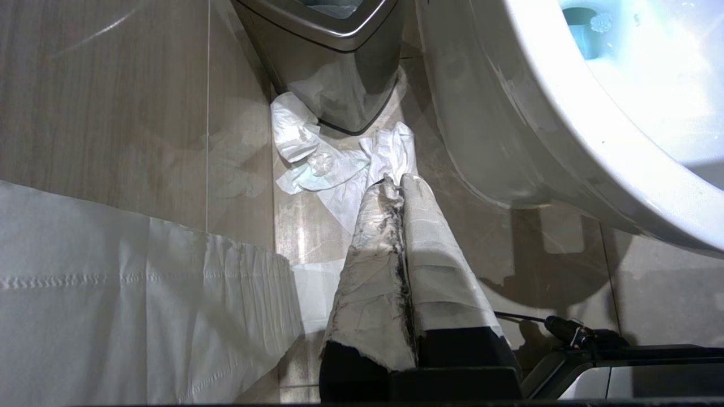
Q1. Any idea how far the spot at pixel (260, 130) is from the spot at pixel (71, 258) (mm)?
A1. 565 mm

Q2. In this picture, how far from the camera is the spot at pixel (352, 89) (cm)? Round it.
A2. 53 cm

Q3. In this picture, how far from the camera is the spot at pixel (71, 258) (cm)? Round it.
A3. 10 cm

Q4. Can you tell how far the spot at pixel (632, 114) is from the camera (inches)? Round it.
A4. 18 in

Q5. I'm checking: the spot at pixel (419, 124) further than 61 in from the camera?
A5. No

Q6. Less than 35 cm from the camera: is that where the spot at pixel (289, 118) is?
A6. No

